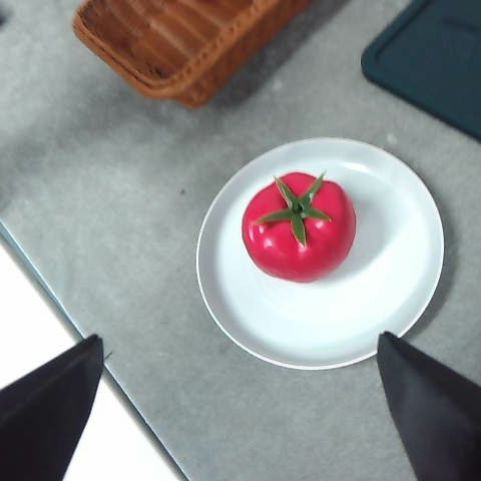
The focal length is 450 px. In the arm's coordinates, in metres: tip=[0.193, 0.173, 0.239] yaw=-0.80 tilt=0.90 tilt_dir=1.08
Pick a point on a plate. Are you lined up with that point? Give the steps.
Plate: pixel (393, 291)
Spot straight below the gripper: (352, 421)
Gap right in the image: about 0.038 m
Gap up in the image: about 0.085 m
Image right, in the arm's axes = (cos(yaw), sin(yaw)) = (cos(-0.80), sin(-0.80)) = (0.697, -0.717)
Image up, in the arm's axes = (-sin(yaw), cos(yaw)) = (0.717, 0.697)
Move = gap right * image right + gap up * image up = 0.038 * (0.697, -0.717) + 0.085 * (0.717, 0.697) = (0.087, 0.032) m
Target = tip + move = (0.193, 0.173) + (0.087, 0.032) = (0.280, 0.205) m
Length of the move = sqrt(0.087^2 + 0.032^2) = 0.093 m
Lined up (within 0.02 m)? 0.093 >= 0.02, so no
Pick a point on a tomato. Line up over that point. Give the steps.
Tomato: pixel (300, 229)
Spot straight below the gripper: (352, 421)
Gap right in the image: about -0.013 m
Gap up in the image: about 0.112 m
Image right, in the arm's axes = (cos(yaw), sin(yaw)) = (cos(-0.80), sin(-0.80)) = (0.697, -0.717)
Image up, in the arm's axes = (-sin(yaw), cos(yaw)) = (0.717, 0.697)
Move = gap right * image right + gap up * image up = -0.013 * (0.697, -0.717) + 0.112 * (0.717, 0.697) = (0.071, 0.087) m
Target = tip + move = (0.193, 0.173) + (0.071, 0.087) = (0.264, 0.260) m
Length of the move = sqrt(0.071^2 + 0.087^2) = 0.112 m
Lined up before moving (within 0.02 m)? 0.112 >= 0.02, so no
